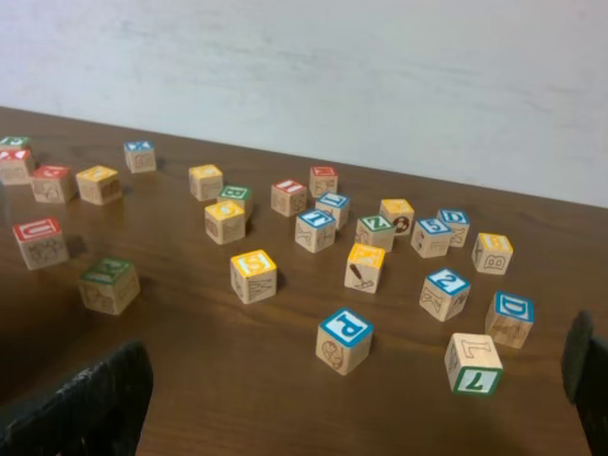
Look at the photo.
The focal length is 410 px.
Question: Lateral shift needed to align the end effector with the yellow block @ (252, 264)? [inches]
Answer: left 3.4 inches

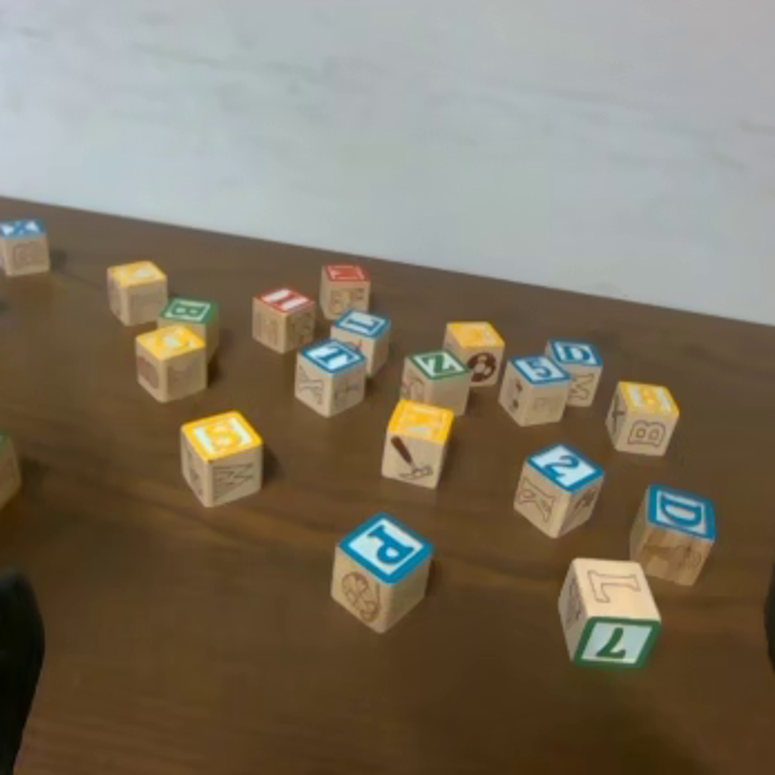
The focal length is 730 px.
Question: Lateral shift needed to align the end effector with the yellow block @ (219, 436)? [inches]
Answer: left 3.4 inches

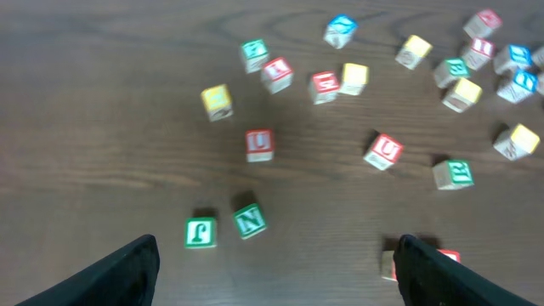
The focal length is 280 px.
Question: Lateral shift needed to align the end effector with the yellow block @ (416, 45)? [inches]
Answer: right 8.2 inches

